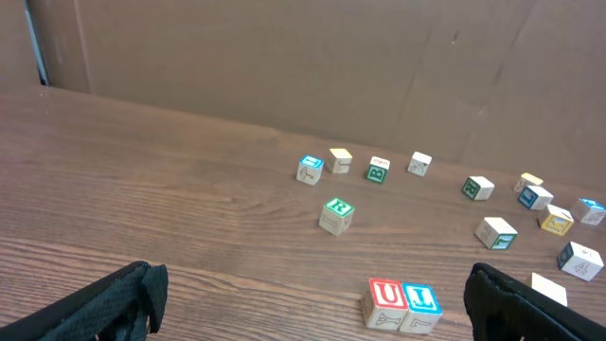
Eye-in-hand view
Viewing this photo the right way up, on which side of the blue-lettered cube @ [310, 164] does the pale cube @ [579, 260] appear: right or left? right
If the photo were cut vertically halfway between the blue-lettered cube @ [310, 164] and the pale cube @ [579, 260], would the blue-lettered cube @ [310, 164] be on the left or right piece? left
